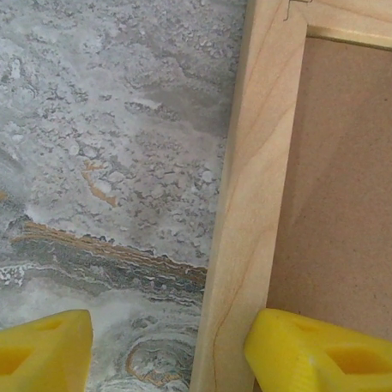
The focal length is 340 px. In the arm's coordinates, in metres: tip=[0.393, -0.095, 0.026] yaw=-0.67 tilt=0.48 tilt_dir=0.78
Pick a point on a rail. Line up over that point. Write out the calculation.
Rail: pixel (247, 210)
Going straight down, the gripper lands at: (176, 316)
Gap right in the image ≈ 0.019 m
Gap up in the image ≈ 0.033 m
Image right, in the arm's axes = (cos(yaw), sin(yaw)) = (cos(-0.67), sin(-0.67)) = (0.784, -0.621)
Image up, in the arm's axes = (-sin(yaw), cos(yaw)) = (0.621, 0.784)
Move = gap right · image right + gap up · image up = 0.019 · (0.784, -0.621) + 0.033 · (0.621, 0.784) = (0.035, 0.014) m
Goal = tip + move = (0.393, -0.095) + (0.035, 0.014) = (0.428, -0.081) m
Distance to move = √(0.035² + 0.014²) = 0.038 m
Lined up before moving (within 0.02 m)? 0.038 ≥ 0.02, so no
